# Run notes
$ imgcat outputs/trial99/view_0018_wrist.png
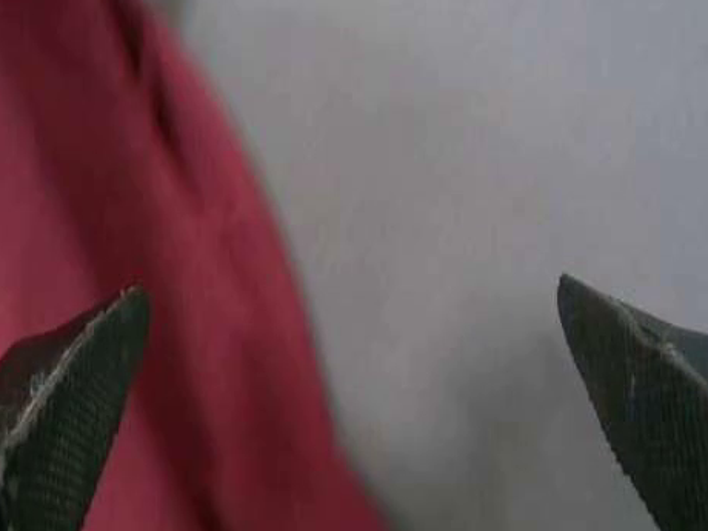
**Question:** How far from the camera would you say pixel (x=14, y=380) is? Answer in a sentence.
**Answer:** In camera coordinates, pixel (x=14, y=380) has a depth of 79 mm.

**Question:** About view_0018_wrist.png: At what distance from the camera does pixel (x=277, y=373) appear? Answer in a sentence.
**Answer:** Looking through the camera, pixel (x=277, y=373) is about 184 mm away.

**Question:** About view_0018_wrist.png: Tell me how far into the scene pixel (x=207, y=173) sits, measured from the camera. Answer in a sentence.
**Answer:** From the lens, pixel (x=207, y=173) is about 192 mm away.

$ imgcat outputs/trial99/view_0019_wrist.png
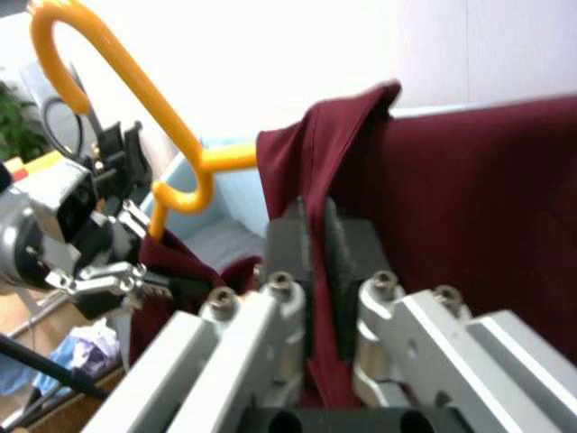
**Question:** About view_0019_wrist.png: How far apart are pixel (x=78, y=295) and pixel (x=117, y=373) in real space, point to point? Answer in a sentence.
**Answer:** A string stretched from pixel (x=78, y=295) to pixel (x=117, y=373) would measure 1289 mm.

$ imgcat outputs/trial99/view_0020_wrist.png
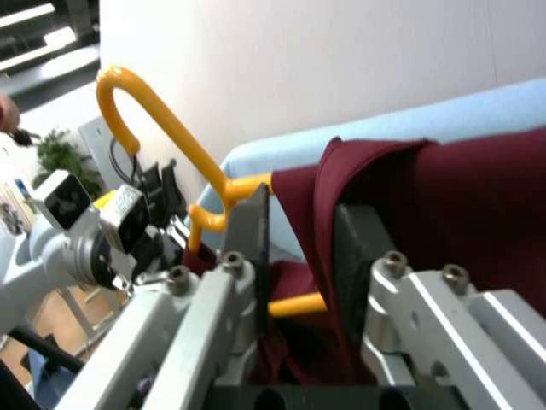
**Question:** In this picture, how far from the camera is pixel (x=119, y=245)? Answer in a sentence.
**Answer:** Looking through the camera, pixel (x=119, y=245) is about 292 mm away.

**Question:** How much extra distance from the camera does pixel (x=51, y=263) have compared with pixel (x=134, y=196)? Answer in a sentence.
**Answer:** The depth of pixel (x=51, y=263) minus the depth of pixel (x=134, y=196) comes out to 83 mm.

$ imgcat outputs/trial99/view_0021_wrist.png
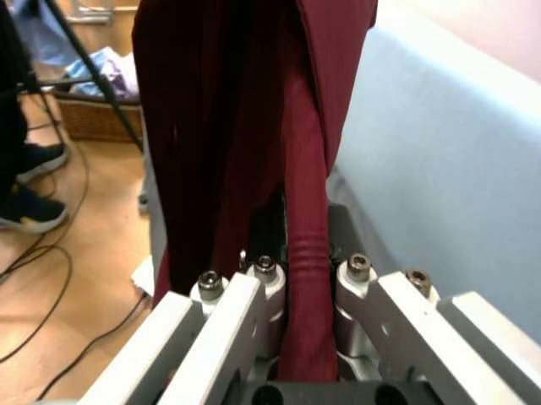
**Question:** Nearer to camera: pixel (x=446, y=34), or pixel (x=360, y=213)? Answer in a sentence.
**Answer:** Looking at pixel (x=446, y=34) and pixel (x=360, y=213), what sits nearer the lens is pixel (x=446, y=34).

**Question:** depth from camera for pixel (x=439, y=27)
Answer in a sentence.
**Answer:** In this image, the depth of pixel (x=439, y=27) is roughly 625 mm.

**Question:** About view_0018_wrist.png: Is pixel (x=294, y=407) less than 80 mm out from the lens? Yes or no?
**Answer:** No.

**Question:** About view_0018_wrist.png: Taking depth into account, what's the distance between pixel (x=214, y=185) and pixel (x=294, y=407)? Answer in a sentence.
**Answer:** Measured in 3D, the distance from pixel (x=214, y=185) to pixel (x=294, y=407) is 70 mm.

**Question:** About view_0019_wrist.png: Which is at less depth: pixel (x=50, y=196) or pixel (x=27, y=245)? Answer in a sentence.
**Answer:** Of pixel (x=50, y=196) and pixel (x=27, y=245), the lower depth value goes to pixel (x=50, y=196).

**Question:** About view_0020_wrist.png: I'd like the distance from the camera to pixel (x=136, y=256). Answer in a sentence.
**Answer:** The range from the camera to pixel (x=136, y=256) is 305 mm.

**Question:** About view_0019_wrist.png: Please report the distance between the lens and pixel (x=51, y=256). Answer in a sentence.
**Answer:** The camera sees pixel (x=51, y=256) at a depth of 275 mm.

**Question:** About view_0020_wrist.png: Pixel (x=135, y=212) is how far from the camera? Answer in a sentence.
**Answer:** The distance between the lens and pixel (x=135, y=212) is 293 mm.

